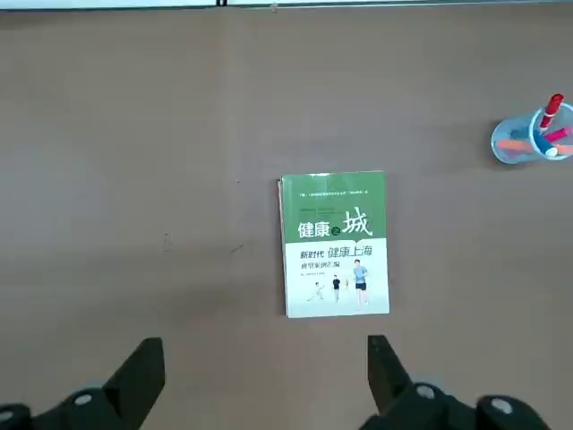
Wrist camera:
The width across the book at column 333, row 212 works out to 0.175 m.
